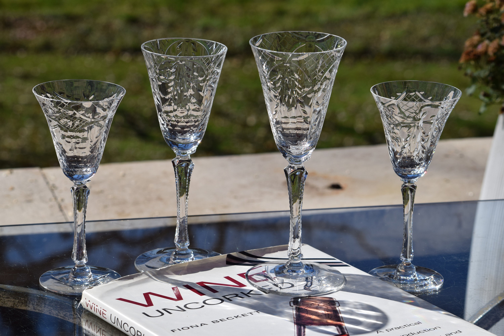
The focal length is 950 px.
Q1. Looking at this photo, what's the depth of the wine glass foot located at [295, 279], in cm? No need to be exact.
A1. approx. 74 cm

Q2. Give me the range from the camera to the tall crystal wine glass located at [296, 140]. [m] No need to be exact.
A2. approx. 0.72 m

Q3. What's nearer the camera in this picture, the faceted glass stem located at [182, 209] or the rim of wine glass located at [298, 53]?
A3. the rim of wine glass

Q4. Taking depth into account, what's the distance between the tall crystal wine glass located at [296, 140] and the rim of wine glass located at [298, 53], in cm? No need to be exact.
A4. approx. 7 cm

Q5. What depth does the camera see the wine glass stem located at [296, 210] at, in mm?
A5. approx. 734 mm

